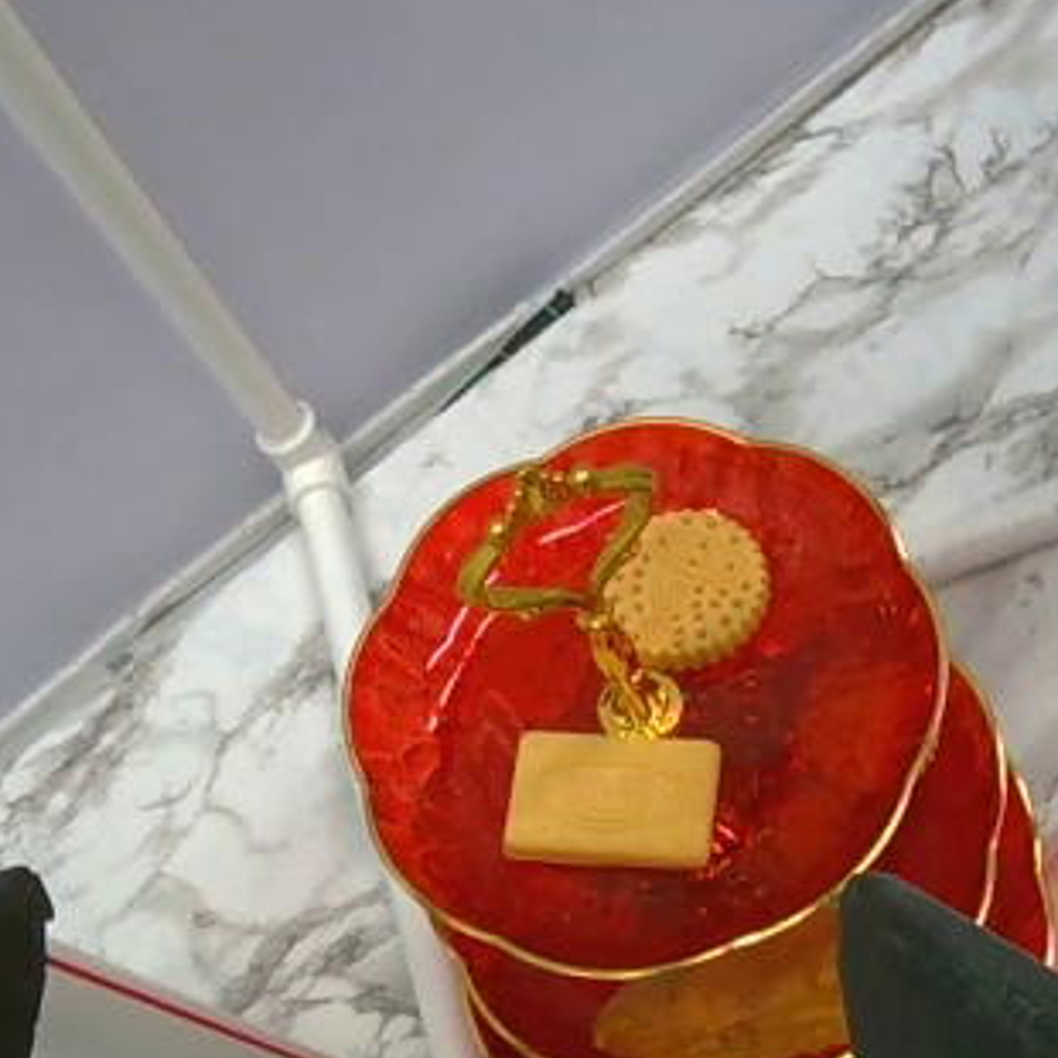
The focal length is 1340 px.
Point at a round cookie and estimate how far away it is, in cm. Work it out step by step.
Position in the image: (687, 595)
Endpoints: (643, 664), (736, 524)
Apparent span = √((736 − 643)² + (664 − 524)²) = 168 px
Real span ≈ 4.8 cm
Depth = focal length × real span / apparent span = 1340 × 4.8 / 168 = 38.3 cm
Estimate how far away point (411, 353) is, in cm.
72.7
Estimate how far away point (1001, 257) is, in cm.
65.7
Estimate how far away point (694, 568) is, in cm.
37.5
